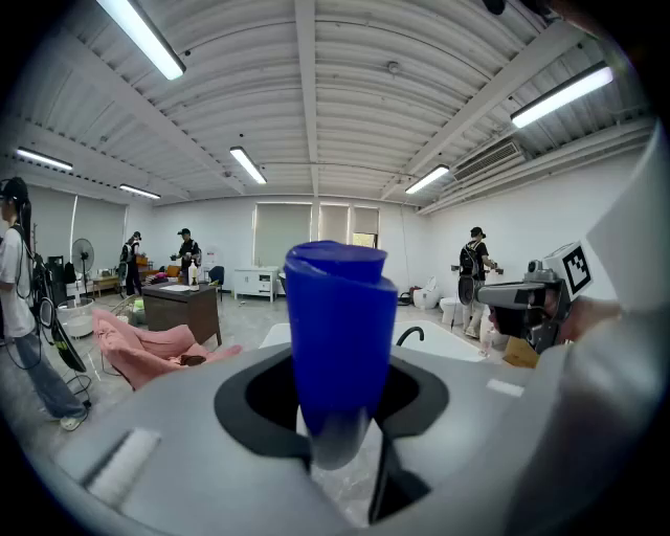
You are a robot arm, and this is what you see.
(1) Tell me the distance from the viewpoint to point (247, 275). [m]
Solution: Looking through the camera, point (247, 275) is about 3.5 meters away.
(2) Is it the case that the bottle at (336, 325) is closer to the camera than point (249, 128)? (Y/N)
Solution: Y
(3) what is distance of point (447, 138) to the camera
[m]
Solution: From the lens, point (447, 138) is about 1.4 meters away.
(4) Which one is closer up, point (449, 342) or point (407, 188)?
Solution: Out of point (449, 342) and point (407, 188), closest to the camera is point (449, 342).
